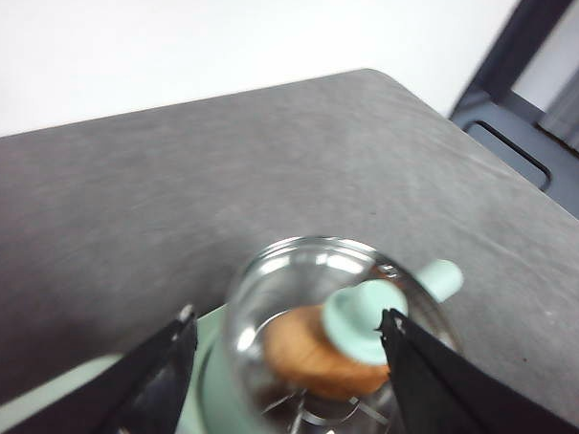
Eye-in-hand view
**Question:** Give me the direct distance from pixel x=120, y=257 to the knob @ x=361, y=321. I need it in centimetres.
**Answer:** Roughly 27.1 centimetres

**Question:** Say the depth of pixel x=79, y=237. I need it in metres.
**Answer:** Roughly 0.418 metres

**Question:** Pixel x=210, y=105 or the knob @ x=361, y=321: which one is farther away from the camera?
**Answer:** Pixel x=210, y=105

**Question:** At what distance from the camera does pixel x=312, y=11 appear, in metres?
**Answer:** Roughly 0.668 metres

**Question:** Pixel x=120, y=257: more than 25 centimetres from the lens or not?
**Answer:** Yep

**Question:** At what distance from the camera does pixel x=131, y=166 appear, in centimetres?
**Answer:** Roughly 50.2 centimetres

